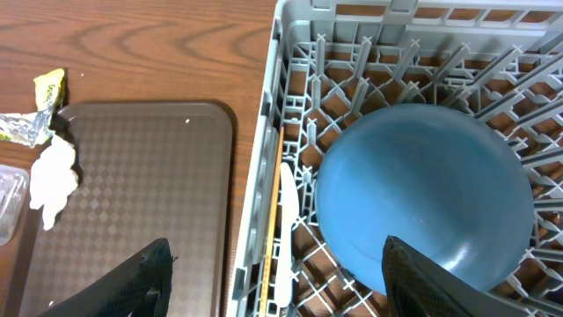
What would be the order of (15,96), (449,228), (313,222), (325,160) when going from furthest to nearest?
1. (15,96)
2. (313,222)
3. (325,160)
4. (449,228)

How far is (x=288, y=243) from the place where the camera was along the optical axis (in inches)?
13.72

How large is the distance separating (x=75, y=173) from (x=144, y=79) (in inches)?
6.89

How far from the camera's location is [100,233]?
15.74 inches

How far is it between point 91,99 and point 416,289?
521mm

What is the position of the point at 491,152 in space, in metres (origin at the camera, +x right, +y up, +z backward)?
(0.174, 0.003, -0.232)

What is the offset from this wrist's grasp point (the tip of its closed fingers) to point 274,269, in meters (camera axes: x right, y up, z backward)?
(-0.006, -0.105, -0.259)

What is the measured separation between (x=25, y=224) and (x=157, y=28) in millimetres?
360

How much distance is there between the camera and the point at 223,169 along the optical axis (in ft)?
1.317

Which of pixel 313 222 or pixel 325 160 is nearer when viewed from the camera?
pixel 325 160

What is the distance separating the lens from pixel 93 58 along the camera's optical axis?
0.473 metres

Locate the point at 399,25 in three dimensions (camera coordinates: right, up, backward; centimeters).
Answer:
(15.7, 17.0, -36.6)

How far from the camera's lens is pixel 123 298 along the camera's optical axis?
0.237ft

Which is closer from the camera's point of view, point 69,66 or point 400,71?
point 400,71

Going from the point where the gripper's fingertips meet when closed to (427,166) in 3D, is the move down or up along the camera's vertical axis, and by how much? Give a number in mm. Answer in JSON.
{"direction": "up", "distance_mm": 27}

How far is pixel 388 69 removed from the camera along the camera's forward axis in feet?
1.298

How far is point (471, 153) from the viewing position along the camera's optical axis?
0.761ft

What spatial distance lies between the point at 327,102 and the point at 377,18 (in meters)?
0.123

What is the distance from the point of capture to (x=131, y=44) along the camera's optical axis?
471 millimetres

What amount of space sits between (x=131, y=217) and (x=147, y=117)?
0.488ft

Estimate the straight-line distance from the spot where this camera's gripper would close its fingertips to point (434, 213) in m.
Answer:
0.189

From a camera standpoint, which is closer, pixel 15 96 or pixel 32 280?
pixel 32 280

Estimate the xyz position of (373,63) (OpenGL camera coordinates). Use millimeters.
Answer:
(132, 130, -397)

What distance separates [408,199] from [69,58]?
55.8cm

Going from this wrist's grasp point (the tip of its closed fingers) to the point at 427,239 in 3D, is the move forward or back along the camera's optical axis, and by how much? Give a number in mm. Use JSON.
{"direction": "forward", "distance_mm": 139}

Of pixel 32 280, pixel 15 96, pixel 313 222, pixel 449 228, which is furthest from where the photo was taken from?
pixel 15 96

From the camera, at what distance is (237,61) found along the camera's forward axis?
44.1 centimetres
